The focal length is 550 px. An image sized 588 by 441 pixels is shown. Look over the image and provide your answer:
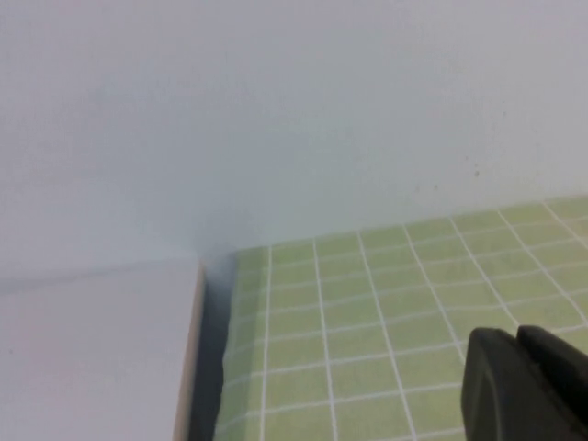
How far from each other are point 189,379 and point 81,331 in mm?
170

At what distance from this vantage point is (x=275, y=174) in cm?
65.0

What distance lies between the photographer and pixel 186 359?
1.748 feet

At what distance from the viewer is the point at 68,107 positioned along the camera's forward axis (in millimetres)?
610

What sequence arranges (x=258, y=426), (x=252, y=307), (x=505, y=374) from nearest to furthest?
(x=505, y=374), (x=258, y=426), (x=252, y=307)

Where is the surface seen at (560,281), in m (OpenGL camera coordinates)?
(0.247, -0.049, -0.512)

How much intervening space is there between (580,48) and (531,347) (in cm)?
57.7

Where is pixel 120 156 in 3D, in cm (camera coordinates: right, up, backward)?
(-19.5, 8.2, -64.0)

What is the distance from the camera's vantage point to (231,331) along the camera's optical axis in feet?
1.848

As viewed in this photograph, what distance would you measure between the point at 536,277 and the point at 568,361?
1.552 feet

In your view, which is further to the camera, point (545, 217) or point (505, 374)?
point (545, 217)

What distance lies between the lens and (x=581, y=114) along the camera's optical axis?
611 millimetres

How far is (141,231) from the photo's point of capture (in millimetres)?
691

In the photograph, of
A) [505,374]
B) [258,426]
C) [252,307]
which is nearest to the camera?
[505,374]

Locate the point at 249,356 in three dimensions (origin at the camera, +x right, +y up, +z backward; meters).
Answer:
(-0.039, -0.120, -0.519)

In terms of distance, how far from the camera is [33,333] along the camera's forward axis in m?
0.632

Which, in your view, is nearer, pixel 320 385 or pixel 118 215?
pixel 320 385

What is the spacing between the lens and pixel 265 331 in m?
0.548

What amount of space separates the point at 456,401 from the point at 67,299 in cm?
48.7

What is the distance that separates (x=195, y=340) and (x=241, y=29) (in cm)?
32.3

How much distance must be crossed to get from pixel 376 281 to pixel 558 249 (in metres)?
0.183

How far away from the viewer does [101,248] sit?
705mm

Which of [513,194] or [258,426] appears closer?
[258,426]
